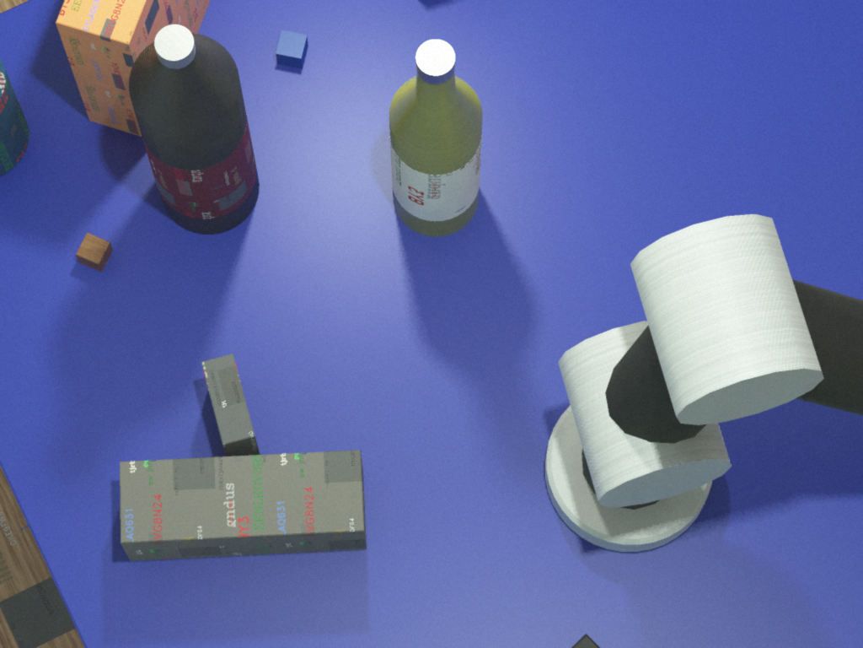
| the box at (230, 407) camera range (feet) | 7 |
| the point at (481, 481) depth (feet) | 7 |
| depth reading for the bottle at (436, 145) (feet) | 7 |
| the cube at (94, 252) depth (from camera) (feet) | 7 |
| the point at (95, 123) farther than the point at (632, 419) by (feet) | 1 |
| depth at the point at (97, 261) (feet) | 7 |
